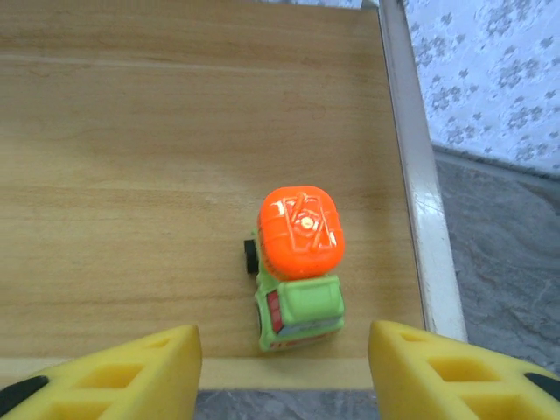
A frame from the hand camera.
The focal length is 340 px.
- Poking the white frame rail seen at (420,175) so it drifts toward the orange-top car seen at (297,267): left or right side, as the camera sees it? Answer in JSON.
- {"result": "right"}
- I want a half-size crop that includes the white frame rail seen at (420,175). Which half do I discard, left or right? Answer in JSON.
- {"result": "left"}
